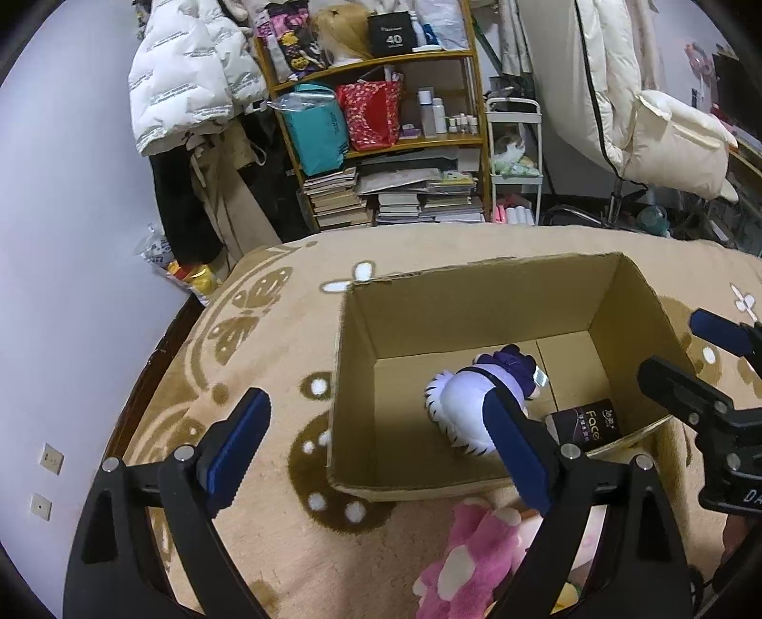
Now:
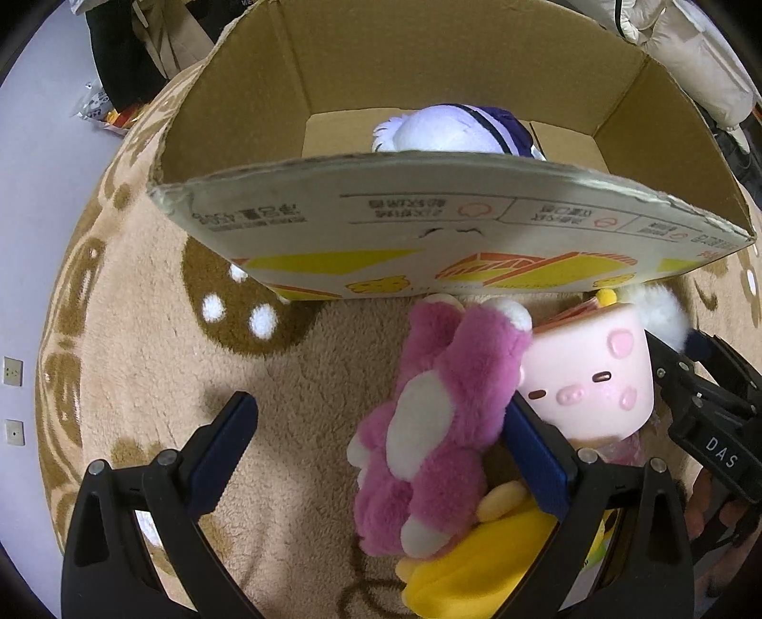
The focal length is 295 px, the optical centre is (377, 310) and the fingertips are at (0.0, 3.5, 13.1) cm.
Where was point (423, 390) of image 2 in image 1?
[459, 556]
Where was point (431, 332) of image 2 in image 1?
[464, 522]
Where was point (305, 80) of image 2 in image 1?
[373, 341]
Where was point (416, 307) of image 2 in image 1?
[458, 506]
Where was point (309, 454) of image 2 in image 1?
[385, 590]
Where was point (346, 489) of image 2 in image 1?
[410, 610]
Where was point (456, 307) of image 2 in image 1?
[483, 506]
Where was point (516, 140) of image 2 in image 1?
[522, 380]
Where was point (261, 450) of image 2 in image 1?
[348, 589]
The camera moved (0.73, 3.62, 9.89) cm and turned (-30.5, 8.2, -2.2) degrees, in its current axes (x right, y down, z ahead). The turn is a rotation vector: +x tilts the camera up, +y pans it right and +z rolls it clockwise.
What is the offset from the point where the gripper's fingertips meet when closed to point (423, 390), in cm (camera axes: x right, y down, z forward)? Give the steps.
In image 1: (459, 556)
Lens distortion: too large to triangulate
Depth ≈ 9.8 cm
Right of the camera = (x − centre x) × depth / focal length = (423 − 377) × 9.8 / 295 = 1.5 cm
Down from the camera = (y − centre y) × depth / focal length = (390 − 310) × 9.8 / 295 = 2.7 cm
From the fingertips = (right, down, depth) − fingertips = (1.5, 2.7, 9.8) − (0.0, 3.5, 13.1) = (1.5, -0.8, -3.3) cm
Would the fingertips close on that exact spot? maybe
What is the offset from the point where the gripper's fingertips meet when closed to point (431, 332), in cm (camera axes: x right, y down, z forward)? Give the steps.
In image 1: (464, 522)
Lens distortion: too large to triangulate
Depth ≈ 11.7 cm
Right of the camera = (x − centre x) × depth / focal length = (431 − 377) × 11.7 / 295 = 2.1 cm
Down from the camera = (y − centre y) × depth / focal length = (332 − 310) × 11.7 / 295 = 0.9 cm
From the fingertips = (right, down, depth) − fingertips = (2.1, 0.9, 11.7) − (0.0, 3.5, 13.1) = (2.1, -2.6, -1.4) cm
Would the fingertips close on that exact spot? no
